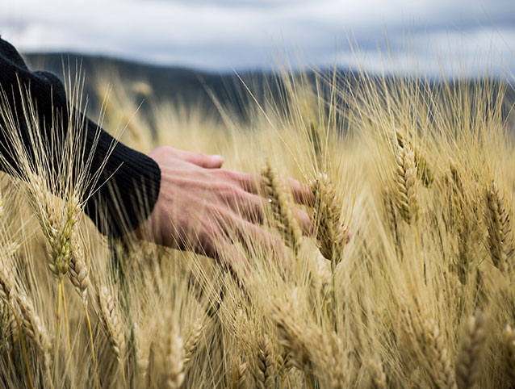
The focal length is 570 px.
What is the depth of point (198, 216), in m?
0.61
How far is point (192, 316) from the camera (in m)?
0.52
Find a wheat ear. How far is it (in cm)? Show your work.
Location: (281, 207)
Endpoints: (266, 162), (296, 250)
Size in the image = sqrt((296 - 266)**2 + (250 - 162)**2) = 93 px
Actual size ~ 8.5 cm
Depth = focal length * actual size / size in the image = 570 * 8.5 / 93 = 52.1 cm
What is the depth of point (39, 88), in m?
0.62
